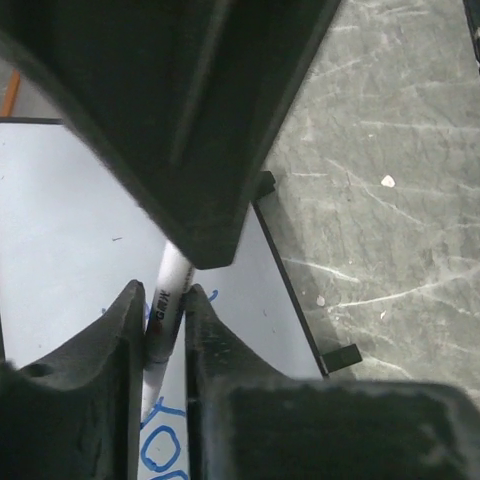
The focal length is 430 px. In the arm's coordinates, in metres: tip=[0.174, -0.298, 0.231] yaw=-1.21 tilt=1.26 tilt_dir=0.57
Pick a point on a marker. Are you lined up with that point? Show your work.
Marker: at (174, 279)
Where the gripper would land if lowered straight down: (338, 341)
Error right in the picture: about 0.018 m, after correcting for the viewing angle (in raw pixels, the point is left of the landing spot)
Error up in the picture: about -0.001 m
Picture right, in the arm's axes = (cos(yaw), sin(yaw)) = (cos(-1.21), sin(-1.21)) = (0.353, -0.936)
Picture up, in the arm's axes = (-sin(yaw), cos(yaw)) = (0.936, 0.353)
Move = error right * picture right + error up * picture up = 0.018 * (0.353, -0.936) + (-0.001) * (0.936, 0.353) = (0.005, -0.017) m
Target = tip + move = (0.174, -0.298) + (0.005, -0.017) = (0.179, -0.315) m
Length of the move = sqrt(0.005^2 + (-0.017)^2) = 0.018 m
Lined up (within 0.02 m)? 0.018 < 0.02, so yes
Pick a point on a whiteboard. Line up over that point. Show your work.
Whiteboard: at (74, 242)
Where the gripper would land if lowered straight down: (338, 341)
Error right in the picture: about -0.125 m
Error up in the picture: about 0.058 m
Picture right, in the arm's axes = (cos(yaw), sin(yaw)) = (cos(-1.21), sin(-1.21)) = (0.353, -0.936)
Picture up, in the arm's axes = (-sin(yaw), cos(yaw)) = (0.936, 0.353)
Move = error right * picture right + error up * picture up = -0.125 * (0.353, -0.936) + 0.058 * (0.936, 0.353) = (0.010, 0.137) m
Target = tip + move = (0.174, -0.298) + (0.010, 0.137) = (0.184, -0.161) m
Length of the move = sqrt(0.010^2 + 0.137^2) = 0.137 m
Lined up to begin with (within 0.02 m)? 0.137 >= 0.02, so no
